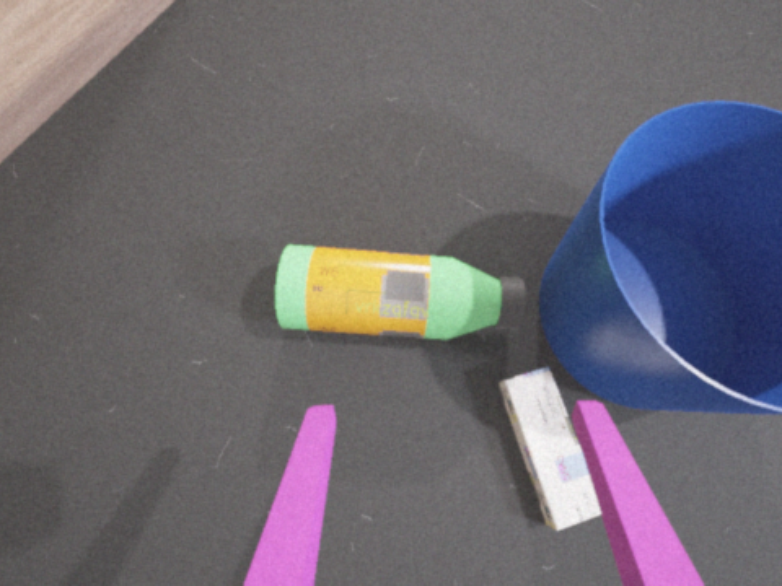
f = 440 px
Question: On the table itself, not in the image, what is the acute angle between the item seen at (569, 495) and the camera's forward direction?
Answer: 16°.

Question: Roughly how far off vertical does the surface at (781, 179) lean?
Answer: 5°.

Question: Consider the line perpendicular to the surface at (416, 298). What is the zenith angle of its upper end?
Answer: 22°.

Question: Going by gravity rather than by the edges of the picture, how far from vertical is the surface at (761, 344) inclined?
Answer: 5°.

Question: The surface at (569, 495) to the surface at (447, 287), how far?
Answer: 13 cm.

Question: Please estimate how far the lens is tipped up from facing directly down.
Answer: 19°.

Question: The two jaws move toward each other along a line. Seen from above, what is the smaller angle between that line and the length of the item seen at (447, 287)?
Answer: 4°.

